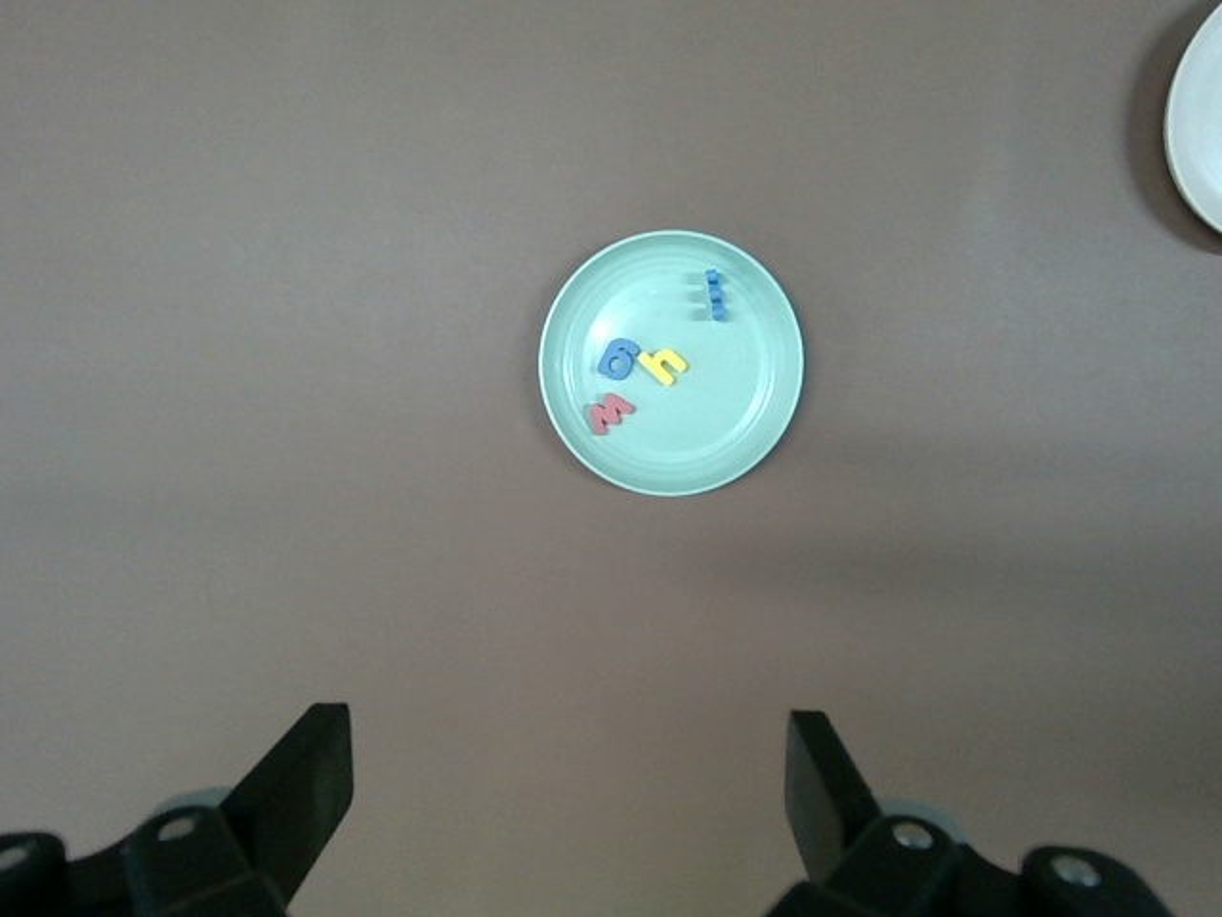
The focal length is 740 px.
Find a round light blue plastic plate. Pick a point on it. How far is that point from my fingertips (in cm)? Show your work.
Where the fingertips would meet: at (570, 746), depth ≈ 16.4 cm
Round light blue plastic plate: at (697, 430), depth ≈ 58.7 cm
Forward = object depth - fingertip depth = 58.7 - 16.4 = 42.3 cm
Right of the fingertips ≈ 7.4 cm
Down from the fingertips ≈ -9.1 cm
Distance = √(forward² + right² + down²) = √(42.3² + 7.4² + (-9.1)²) = 43.9 cm
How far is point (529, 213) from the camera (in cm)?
57.2
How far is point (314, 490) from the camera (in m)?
0.612
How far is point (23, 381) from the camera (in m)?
0.606
